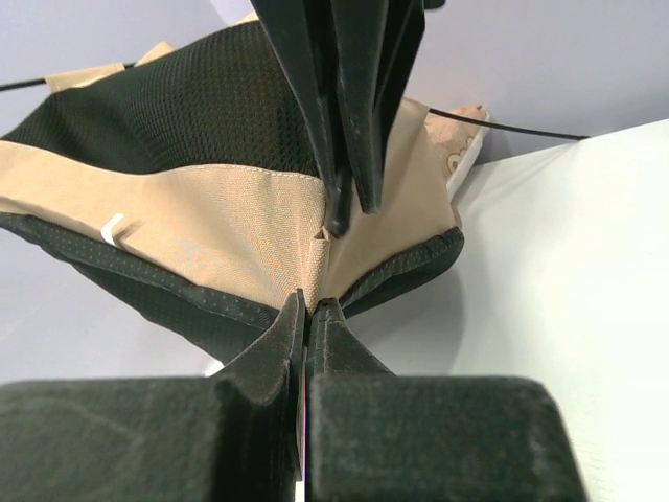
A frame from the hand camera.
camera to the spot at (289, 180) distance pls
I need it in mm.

~164 millimetres

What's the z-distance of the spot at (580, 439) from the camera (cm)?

~28.0 centimetres

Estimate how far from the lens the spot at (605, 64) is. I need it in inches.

~19.4 inches

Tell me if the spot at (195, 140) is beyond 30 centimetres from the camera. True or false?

false

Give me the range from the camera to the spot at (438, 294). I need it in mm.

~468 millimetres

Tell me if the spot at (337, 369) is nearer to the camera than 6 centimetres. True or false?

false

